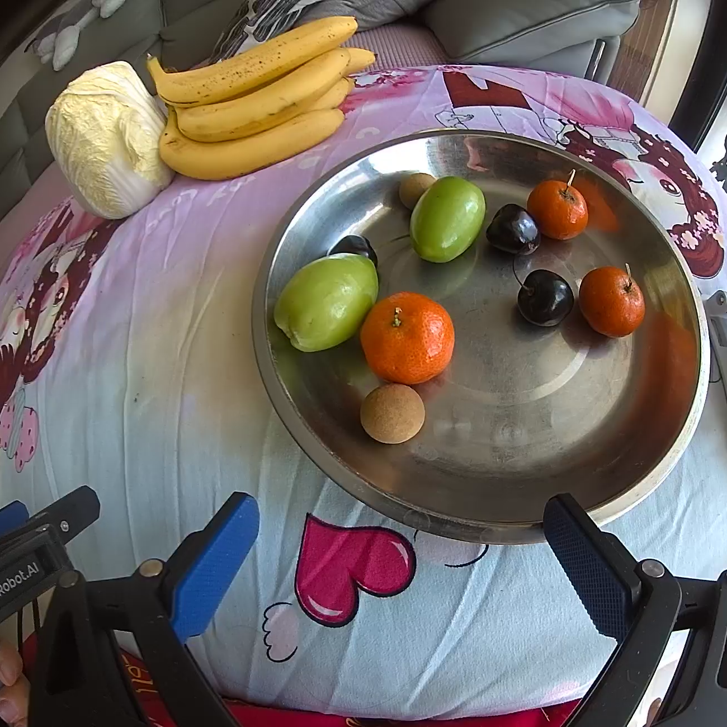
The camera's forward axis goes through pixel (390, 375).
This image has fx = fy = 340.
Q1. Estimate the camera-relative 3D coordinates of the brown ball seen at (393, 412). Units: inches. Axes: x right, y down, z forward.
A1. (-0.1, 0.3, 5.6)

